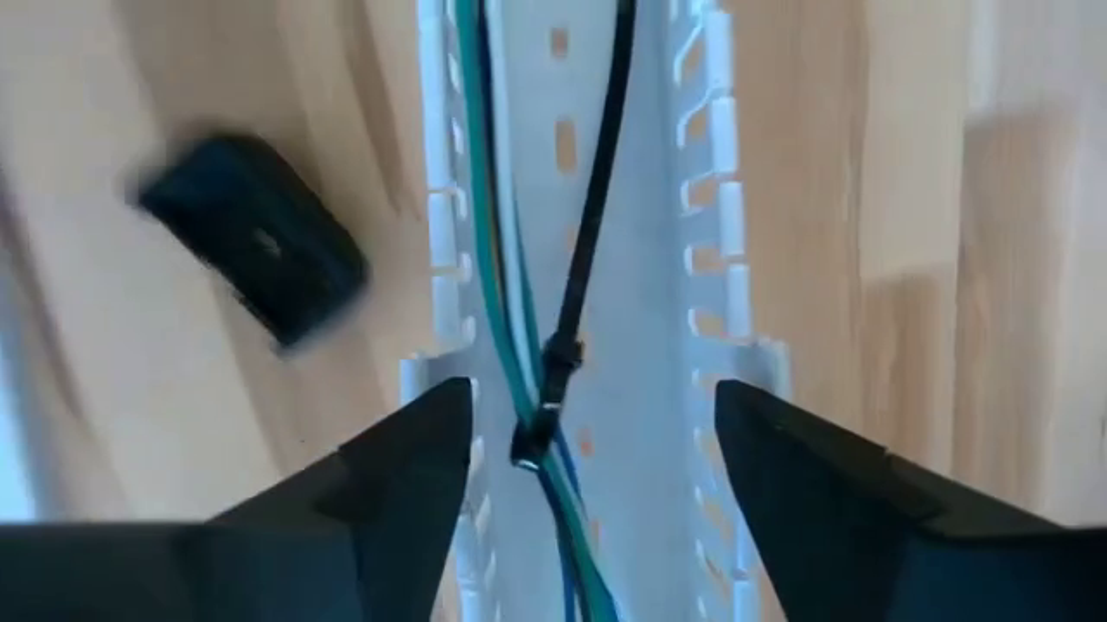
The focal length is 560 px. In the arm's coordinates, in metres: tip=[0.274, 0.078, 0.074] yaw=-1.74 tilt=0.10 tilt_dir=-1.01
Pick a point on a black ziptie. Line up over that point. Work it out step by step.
Black ziptie: pixel (588, 206)
Spot straight below the gripper: (566, 299)
Gap right in the image: about 0.007 m
Gap up in the image: about 0.030 m
Image right, in the arm's axes = (cos(yaw), sin(yaw)) = (cos(-1.74), sin(-1.74)) = (-0.168, -0.986)
Image up, in the arm's axes = (-sin(yaw), cos(yaw)) = (0.986, -0.168)
Move = gap right * image right + gap up * image up = 0.007 * (-0.168, -0.986) + 0.030 * (0.986, -0.168) = (0.028, -0.012) m
Target = tip + move = (0.274, 0.078) + (0.028, -0.012) = (0.302, 0.066) m
Length of the move = sqrt(0.028^2 + (-0.012)^2) = 0.030 m
Lined up before moving (within 0.02 m)? 0.030 >= 0.02, so no
